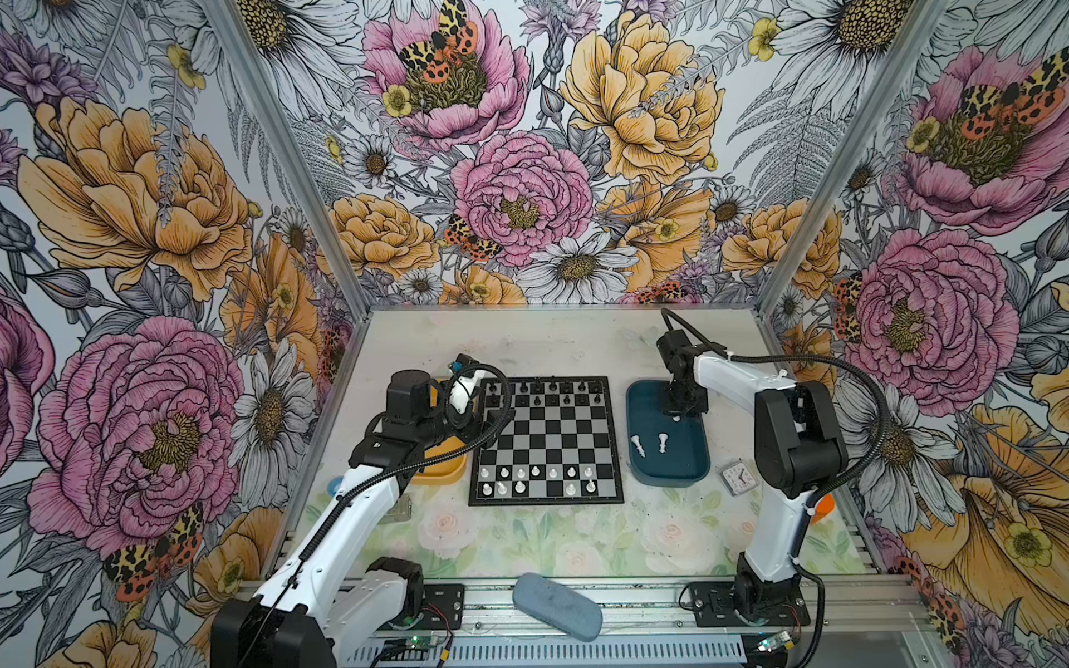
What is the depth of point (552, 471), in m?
0.88
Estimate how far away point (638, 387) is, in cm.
99.4
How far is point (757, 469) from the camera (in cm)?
58.0
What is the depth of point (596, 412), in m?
1.00
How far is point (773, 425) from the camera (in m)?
0.53
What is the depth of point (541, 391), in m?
1.03
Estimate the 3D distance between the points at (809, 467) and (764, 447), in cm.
5.4
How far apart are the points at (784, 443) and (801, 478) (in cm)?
4.9
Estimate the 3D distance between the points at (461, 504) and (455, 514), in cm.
2.4
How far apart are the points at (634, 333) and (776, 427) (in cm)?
66.1
